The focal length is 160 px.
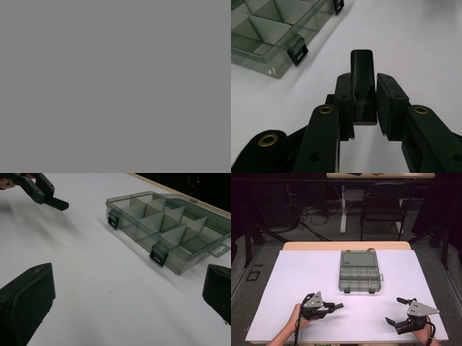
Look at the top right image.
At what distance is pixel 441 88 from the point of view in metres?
0.17

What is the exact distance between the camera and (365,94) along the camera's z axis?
0.10m

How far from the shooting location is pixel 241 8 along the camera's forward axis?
0.812ft

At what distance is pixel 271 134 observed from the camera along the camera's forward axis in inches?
2.54

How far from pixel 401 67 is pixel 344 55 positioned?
2.89 inches

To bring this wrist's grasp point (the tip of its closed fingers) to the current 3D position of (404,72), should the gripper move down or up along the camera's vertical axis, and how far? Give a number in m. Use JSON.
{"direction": "up", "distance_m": 0.024}

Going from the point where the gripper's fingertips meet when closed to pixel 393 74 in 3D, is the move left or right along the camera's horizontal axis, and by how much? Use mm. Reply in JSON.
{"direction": "right", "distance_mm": 41}

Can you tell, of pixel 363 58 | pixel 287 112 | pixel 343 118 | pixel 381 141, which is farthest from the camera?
pixel 287 112

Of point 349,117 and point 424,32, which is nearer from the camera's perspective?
point 349,117

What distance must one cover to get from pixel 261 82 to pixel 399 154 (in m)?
0.17

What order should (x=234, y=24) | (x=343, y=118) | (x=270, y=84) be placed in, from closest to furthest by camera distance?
(x=343, y=118)
(x=270, y=84)
(x=234, y=24)

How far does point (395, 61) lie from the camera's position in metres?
0.20

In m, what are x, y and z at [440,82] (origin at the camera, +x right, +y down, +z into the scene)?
(0.107, -0.005, 0.173)

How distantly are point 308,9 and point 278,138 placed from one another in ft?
0.58

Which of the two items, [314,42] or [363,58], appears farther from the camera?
[314,42]

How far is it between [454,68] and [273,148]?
0.679 ft

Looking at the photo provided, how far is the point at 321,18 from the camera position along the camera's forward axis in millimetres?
227

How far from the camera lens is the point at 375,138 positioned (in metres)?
0.14

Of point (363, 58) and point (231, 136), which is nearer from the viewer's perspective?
point (363, 58)

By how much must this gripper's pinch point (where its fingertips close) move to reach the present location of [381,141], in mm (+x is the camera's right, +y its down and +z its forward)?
(17, 43, 28)

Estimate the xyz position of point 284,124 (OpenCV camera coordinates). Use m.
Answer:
(-0.061, 0.037, 0.157)

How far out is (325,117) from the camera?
0.07 metres

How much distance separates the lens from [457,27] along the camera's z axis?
22.6cm

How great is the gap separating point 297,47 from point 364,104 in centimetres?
12.5

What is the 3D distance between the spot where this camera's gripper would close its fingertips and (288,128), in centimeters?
8.9

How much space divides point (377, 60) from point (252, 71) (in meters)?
0.16

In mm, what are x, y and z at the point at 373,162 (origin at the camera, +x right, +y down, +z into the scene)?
(23, 65, 132)
